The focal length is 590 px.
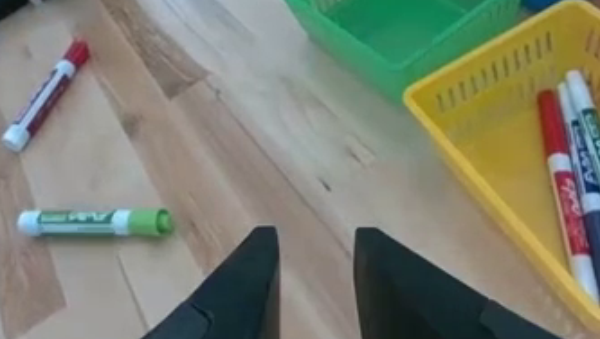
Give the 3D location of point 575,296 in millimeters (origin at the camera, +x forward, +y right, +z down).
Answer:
(243, 109, 50)

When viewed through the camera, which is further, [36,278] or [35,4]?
[35,4]

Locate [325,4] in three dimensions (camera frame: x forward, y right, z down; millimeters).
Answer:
(453, 19, -128)

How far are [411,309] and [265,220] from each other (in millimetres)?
294

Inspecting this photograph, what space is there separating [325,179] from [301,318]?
91mm

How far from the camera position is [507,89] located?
0.344 metres

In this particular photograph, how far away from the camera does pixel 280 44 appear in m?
0.464

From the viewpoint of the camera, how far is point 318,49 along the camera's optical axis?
44.7cm

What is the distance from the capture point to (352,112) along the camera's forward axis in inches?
15.74

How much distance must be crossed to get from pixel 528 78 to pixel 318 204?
14.3 centimetres

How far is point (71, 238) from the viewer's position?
0.405 m

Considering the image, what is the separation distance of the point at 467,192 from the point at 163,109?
24.4cm

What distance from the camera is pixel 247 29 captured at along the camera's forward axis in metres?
0.486

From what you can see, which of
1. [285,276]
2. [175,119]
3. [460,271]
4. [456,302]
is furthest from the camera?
[175,119]

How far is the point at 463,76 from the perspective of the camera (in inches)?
12.82

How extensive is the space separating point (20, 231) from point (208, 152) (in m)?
0.155

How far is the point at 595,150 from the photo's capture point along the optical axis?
0.312 m

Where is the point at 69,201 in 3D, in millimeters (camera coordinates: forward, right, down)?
(428, -173, 24)

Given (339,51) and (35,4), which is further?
(35,4)

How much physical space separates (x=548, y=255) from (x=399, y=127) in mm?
152

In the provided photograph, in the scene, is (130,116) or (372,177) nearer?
(372,177)

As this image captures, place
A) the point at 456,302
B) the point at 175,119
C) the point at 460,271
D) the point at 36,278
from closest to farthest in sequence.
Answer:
the point at 456,302 < the point at 460,271 < the point at 36,278 < the point at 175,119

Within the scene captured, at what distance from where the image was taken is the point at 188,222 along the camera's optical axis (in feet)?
1.262
